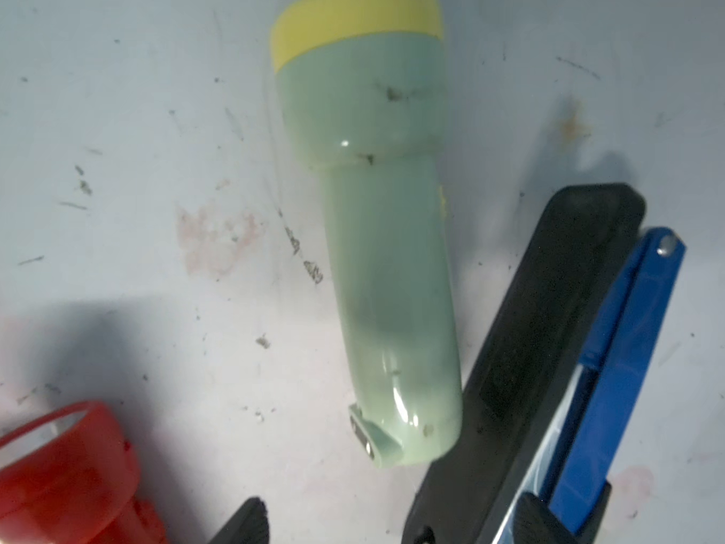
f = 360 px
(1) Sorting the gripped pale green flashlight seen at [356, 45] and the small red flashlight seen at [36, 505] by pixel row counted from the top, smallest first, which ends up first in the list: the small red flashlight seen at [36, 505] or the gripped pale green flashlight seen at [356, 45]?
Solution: the gripped pale green flashlight
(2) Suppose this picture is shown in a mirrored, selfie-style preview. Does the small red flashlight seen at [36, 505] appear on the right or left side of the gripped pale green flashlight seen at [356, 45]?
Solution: right
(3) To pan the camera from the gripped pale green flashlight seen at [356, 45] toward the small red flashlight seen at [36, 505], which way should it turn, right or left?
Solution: left
